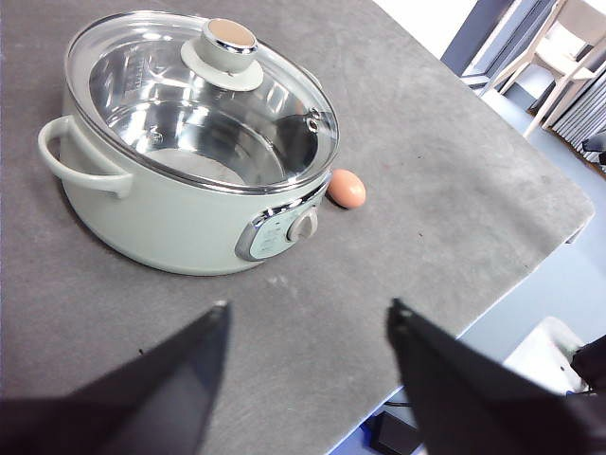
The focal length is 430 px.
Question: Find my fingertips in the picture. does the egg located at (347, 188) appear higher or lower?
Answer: higher

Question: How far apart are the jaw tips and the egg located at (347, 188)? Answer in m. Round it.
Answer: 0.42

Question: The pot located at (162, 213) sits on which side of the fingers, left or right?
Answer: left

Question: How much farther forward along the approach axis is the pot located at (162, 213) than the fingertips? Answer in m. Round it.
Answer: 0.20

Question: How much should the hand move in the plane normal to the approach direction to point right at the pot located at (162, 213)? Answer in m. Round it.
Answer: left 0.11, then down 0.04

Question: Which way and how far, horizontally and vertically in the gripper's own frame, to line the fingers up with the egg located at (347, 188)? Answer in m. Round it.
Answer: right 0.05, then down 0.07

